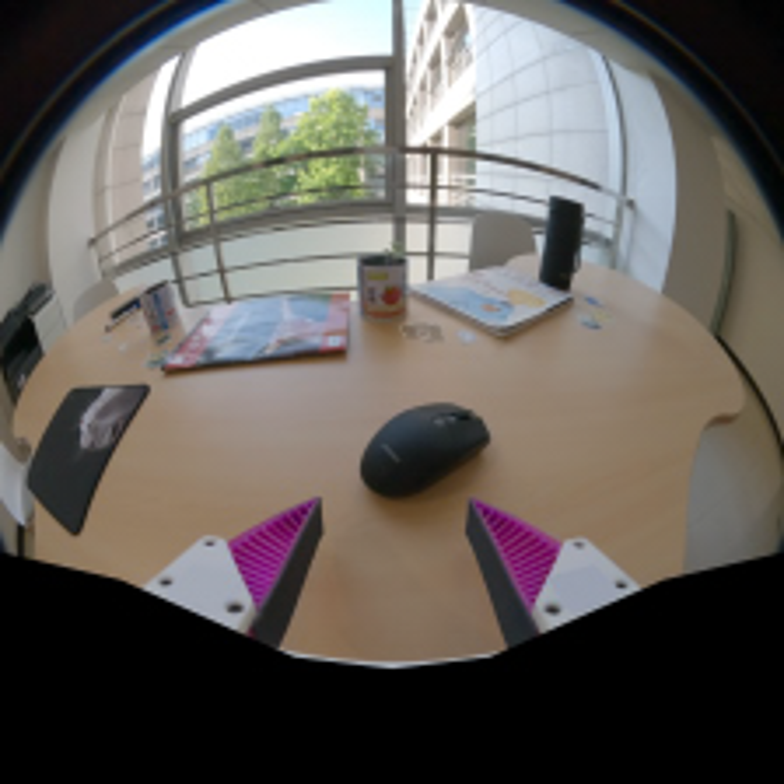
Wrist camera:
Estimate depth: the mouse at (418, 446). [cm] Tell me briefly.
The distance between the lens and the mouse at (418, 446) is 21.5 cm.

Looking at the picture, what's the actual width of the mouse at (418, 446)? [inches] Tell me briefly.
A gripper closing on the mouse at (418, 446) needs an opening of about 2.2 in.

